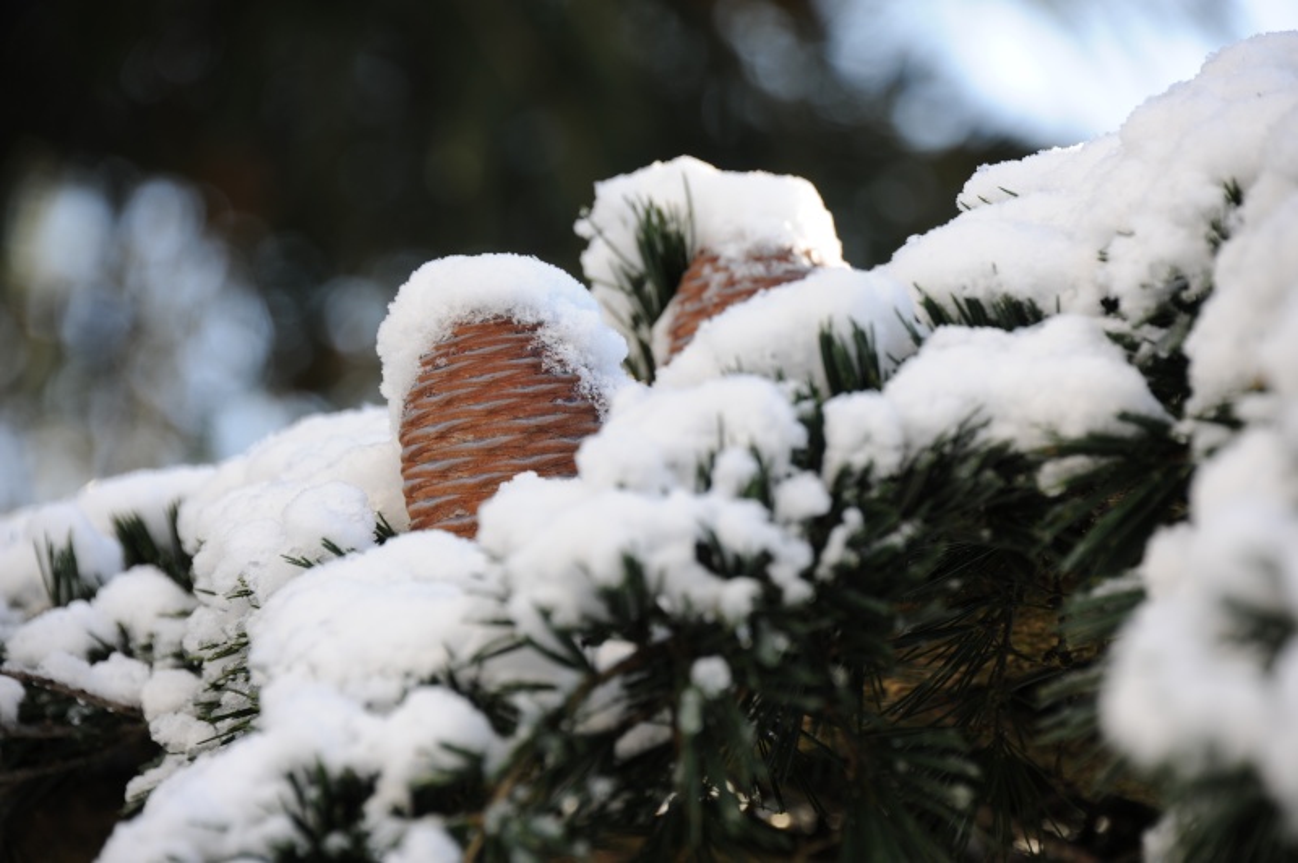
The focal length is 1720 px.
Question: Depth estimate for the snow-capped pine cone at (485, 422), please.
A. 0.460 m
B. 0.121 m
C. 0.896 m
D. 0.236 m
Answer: A.

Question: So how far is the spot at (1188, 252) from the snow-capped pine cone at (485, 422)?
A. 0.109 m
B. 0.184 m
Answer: B.

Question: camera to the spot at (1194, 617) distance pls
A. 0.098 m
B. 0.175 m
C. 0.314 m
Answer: C.

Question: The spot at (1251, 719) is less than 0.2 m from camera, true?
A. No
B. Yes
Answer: A.

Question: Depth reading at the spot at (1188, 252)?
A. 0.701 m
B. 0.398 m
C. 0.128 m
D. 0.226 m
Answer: B.

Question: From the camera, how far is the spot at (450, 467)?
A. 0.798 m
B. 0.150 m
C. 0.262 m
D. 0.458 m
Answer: D.

